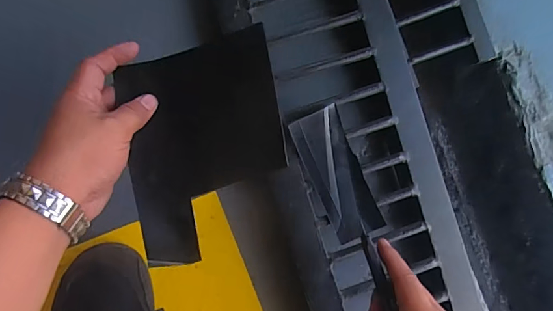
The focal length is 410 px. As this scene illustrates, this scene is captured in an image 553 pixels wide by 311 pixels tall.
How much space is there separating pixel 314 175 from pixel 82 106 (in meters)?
0.243

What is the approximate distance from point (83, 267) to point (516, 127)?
1.799 ft

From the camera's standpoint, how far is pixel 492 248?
2.020ft

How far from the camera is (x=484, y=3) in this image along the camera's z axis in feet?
1.692

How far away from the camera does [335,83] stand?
0.479 metres

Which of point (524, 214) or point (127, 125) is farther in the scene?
point (524, 214)

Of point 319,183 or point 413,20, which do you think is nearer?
point 319,183

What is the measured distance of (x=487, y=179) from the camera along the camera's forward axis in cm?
60.0

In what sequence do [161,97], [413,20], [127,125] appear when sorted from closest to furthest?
1. [127,125]
2. [161,97]
3. [413,20]

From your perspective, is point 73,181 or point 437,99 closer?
point 73,181

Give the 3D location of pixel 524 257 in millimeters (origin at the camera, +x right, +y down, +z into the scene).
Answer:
(369, 151, 602)

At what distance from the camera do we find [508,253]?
2.002 feet

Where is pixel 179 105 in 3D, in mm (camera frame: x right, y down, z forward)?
(-86, -44, 360)

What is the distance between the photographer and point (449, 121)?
0.612 meters

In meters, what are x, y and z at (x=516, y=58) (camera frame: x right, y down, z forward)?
(0.309, -0.125, 0.520)

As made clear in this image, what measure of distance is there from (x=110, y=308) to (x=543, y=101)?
56.9 centimetres

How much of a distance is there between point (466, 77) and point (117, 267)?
20.13 inches

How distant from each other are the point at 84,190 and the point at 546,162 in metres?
0.540

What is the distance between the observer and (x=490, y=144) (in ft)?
1.886

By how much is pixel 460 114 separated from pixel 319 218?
0.979 feet

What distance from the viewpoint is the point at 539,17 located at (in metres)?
0.528

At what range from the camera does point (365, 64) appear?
46.8 centimetres

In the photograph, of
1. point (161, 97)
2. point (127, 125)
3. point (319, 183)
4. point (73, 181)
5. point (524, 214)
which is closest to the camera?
point (73, 181)
